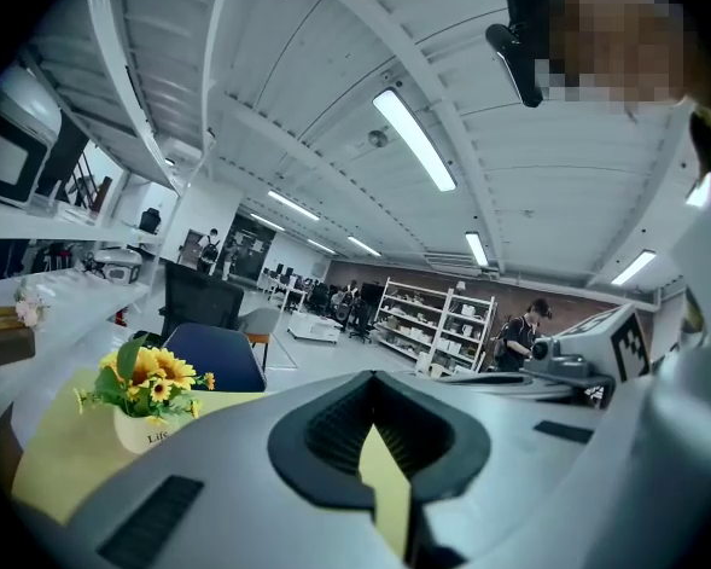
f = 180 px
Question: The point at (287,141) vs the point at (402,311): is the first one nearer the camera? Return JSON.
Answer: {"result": true}

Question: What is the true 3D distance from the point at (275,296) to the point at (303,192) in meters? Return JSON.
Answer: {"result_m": 2.86}

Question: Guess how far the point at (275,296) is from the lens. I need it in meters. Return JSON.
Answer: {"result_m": 4.94}

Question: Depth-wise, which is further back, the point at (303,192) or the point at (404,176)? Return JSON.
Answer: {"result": "point at (303,192)"}

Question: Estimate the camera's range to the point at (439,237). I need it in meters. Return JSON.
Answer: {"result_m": 3.69}

